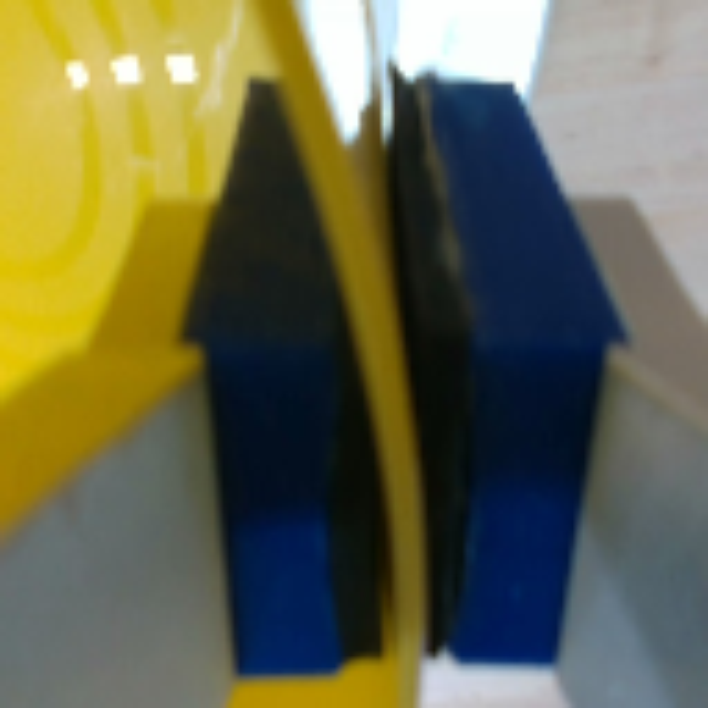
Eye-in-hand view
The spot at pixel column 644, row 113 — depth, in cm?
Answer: 21.5 centimeters
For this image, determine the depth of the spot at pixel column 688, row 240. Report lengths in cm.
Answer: 23.7 centimeters
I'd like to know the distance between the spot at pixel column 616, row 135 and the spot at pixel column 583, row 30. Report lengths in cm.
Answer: 2.9 centimeters
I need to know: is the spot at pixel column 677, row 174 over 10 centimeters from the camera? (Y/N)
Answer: Y
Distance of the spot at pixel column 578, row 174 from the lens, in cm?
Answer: 22.5 centimeters
